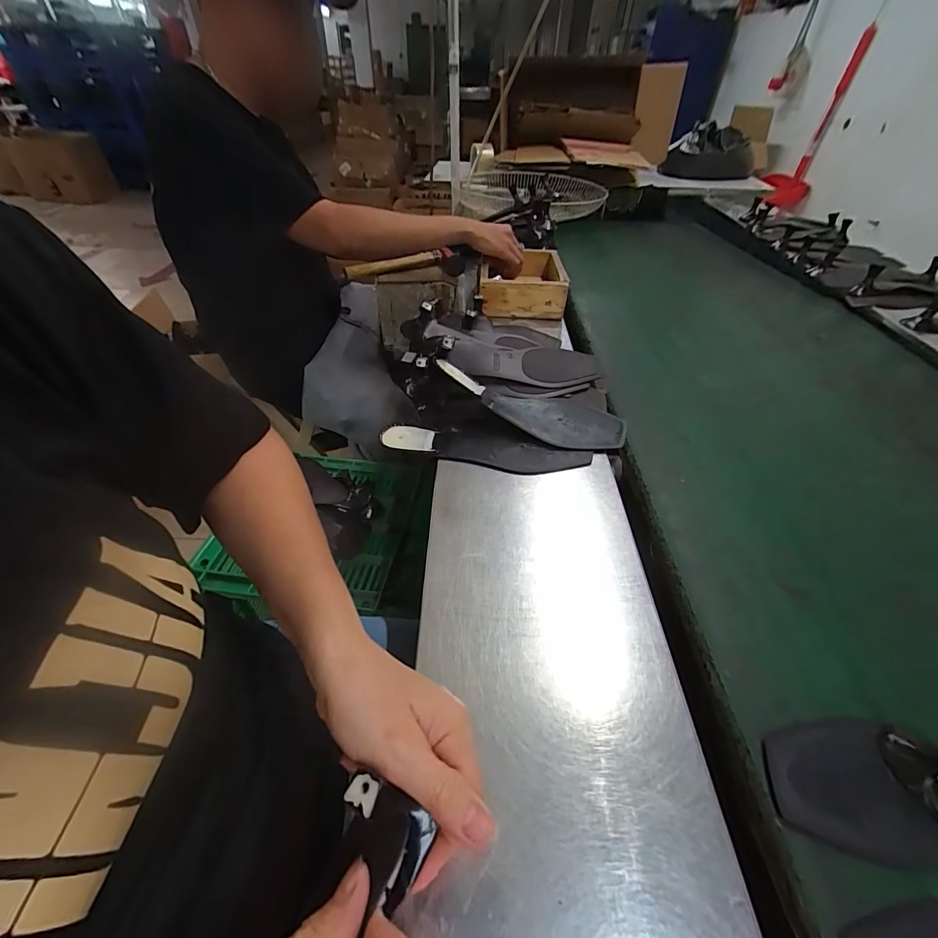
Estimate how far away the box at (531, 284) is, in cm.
78.1
